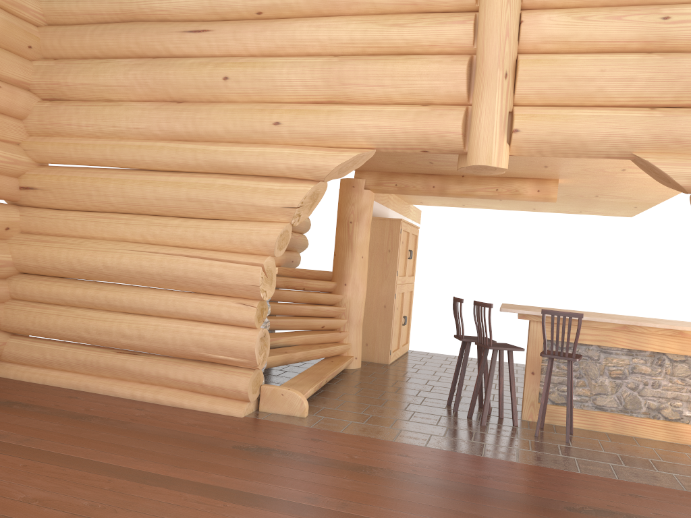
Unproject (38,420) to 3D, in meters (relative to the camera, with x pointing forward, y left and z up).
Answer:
(5.31, 2.73, -1.43)

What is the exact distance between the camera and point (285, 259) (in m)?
9.75

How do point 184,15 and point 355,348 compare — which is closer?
point 184,15

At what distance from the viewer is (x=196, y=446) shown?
499 cm

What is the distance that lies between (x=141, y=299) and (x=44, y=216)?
5.42 feet

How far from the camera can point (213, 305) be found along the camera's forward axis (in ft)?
20.1

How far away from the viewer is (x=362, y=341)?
996 centimetres

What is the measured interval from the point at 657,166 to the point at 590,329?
89.3 inches

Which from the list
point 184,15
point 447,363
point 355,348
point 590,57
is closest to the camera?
point 590,57

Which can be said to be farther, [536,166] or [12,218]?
[536,166]

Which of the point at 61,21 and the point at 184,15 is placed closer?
the point at 184,15

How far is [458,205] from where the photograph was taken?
12970mm

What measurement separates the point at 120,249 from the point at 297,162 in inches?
85.2

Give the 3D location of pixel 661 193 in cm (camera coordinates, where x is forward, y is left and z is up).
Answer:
(893, -472, 97)

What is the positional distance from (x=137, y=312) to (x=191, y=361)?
2.61 feet

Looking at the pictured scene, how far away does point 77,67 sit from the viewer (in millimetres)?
6674

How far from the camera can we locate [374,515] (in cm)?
392

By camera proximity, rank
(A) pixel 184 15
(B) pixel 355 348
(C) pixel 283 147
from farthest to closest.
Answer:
(B) pixel 355 348 → (A) pixel 184 15 → (C) pixel 283 147

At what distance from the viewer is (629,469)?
5.37 meters

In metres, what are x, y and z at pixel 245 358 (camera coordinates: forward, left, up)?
(5.99, 1.00, -1.00)

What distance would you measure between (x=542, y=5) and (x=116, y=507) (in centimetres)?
531

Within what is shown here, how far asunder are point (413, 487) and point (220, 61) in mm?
4502

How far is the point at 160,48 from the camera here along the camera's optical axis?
648 centimetres
